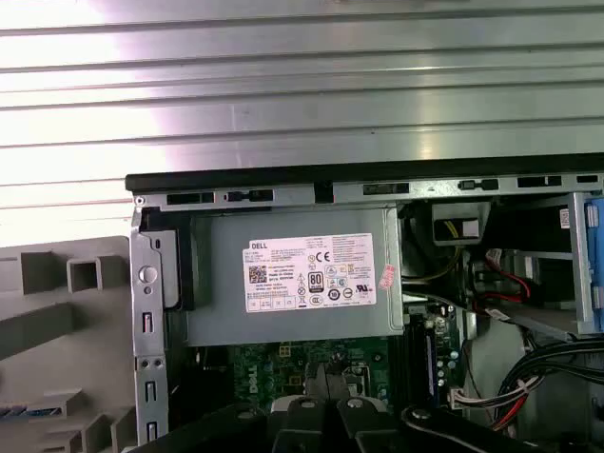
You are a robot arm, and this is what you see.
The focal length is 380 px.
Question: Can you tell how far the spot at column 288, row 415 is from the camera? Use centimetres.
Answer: Maybe 10.2 centimetres.

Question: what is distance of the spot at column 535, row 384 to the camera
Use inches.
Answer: Its depth is about 12.2 inches.

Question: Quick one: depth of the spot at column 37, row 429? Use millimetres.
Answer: Maybe 362 millimetres.

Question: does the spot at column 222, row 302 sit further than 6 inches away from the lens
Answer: Yes.

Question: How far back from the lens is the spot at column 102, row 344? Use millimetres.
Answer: The depth is 367 millimetres.

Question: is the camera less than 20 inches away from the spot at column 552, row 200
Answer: Yes.

